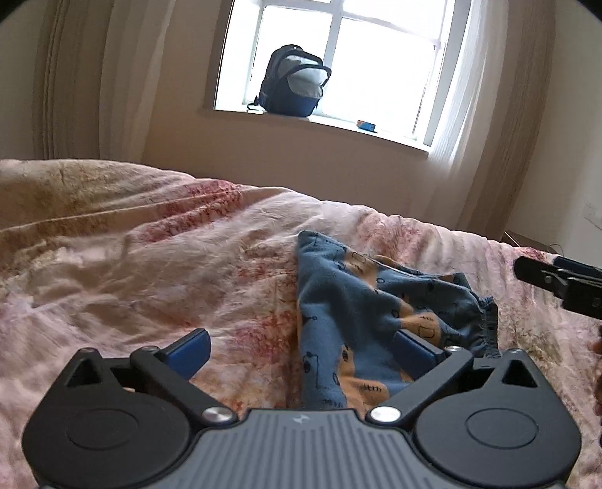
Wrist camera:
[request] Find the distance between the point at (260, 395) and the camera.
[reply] 188 mm.
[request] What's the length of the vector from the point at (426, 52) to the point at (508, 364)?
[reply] 2542 mm.
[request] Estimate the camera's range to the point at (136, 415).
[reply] 50 mm.
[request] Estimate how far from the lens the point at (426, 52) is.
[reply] 1782 mm.
